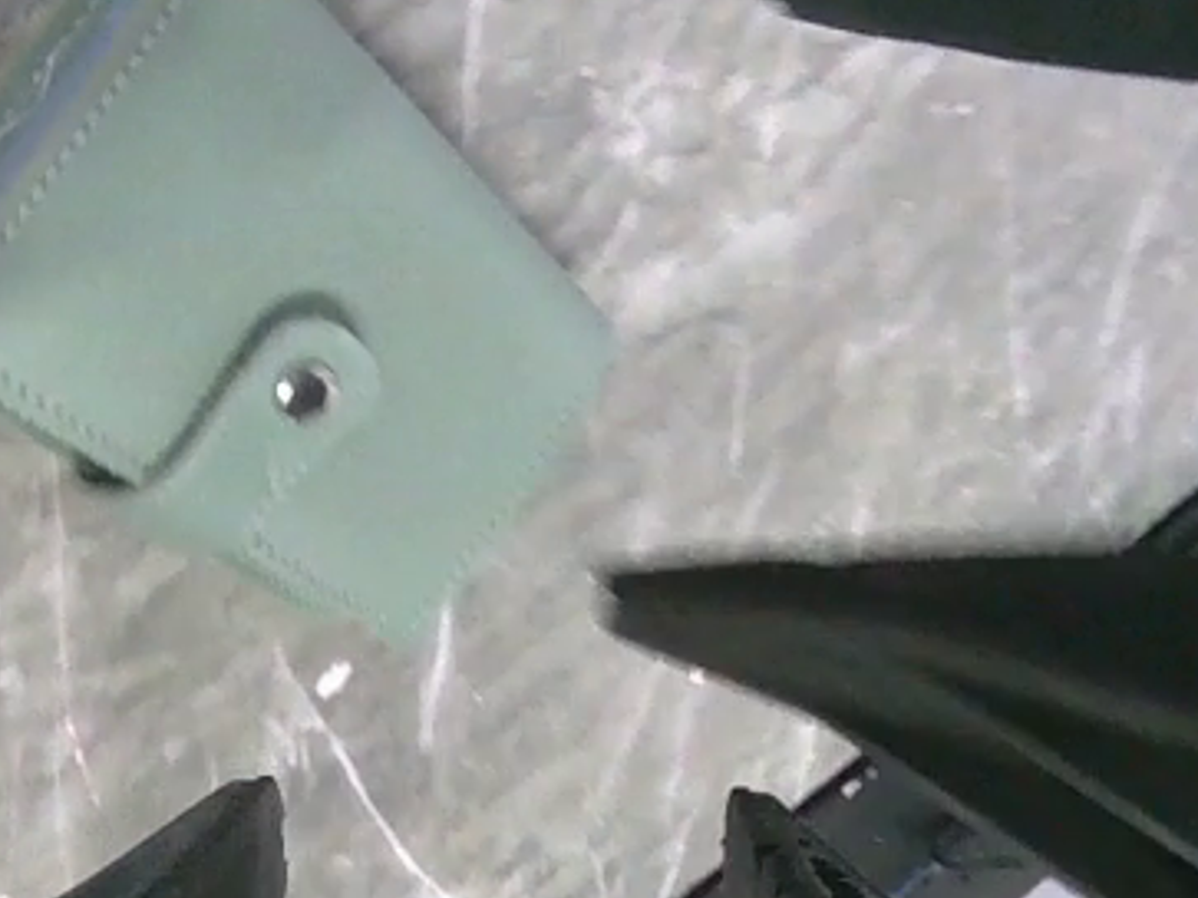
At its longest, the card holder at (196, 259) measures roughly 111 millimeters.
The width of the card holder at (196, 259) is 74 millimeters.
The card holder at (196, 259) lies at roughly 205 millimeters from the camera.
